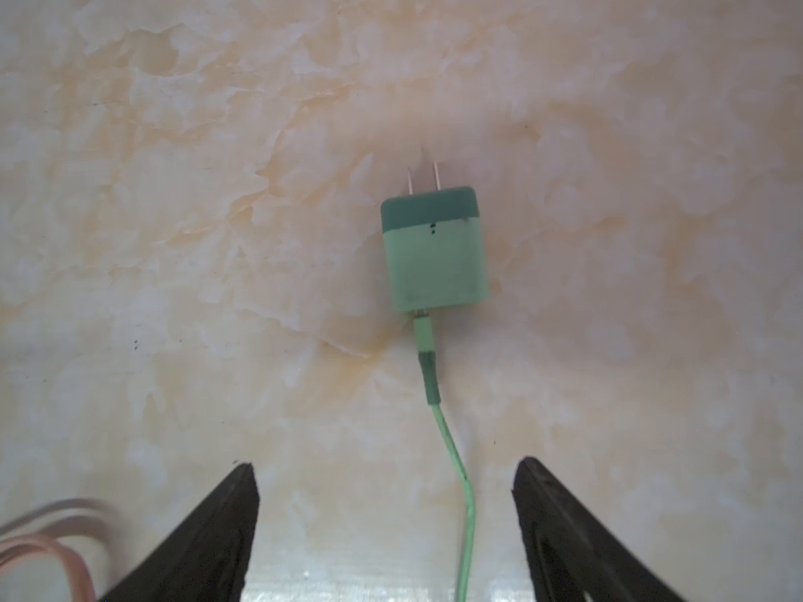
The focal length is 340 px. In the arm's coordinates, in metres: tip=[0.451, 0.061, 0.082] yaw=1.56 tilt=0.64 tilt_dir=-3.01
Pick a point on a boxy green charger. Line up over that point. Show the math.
Boxy green charger: pixel (430, 222)
Going straight down, the gripper lands at: (397, 425)
Offset right in the image ~ 0.017 m
Offset up in the image ~ 0.082 m
Image right, in the arm's axes = (cos(yaw), sin(yaw)) = (cos(1.56), sin(1.56)) = (0.011, 1.000)
Image up, in the arm's axes = (-sin(yaw), cos(yaw)) = (-1.000, 0.011)
Move = offset right * image right + offset up * image up = 0.017 * (0.011, 1.000) + 0.082 * (-1.000, 0.011) = (-0.082, 0.018) m
Target = tip + move = (0.451, 0.061) + (-0.082, 0.018) = (0.369, 0.079) m
Length of the move = sqrt((-0.082)**2 + 0.018**2) = 0.084 m
Lined up already (within 0.02 m)? 0.084 >= 0.02, so no
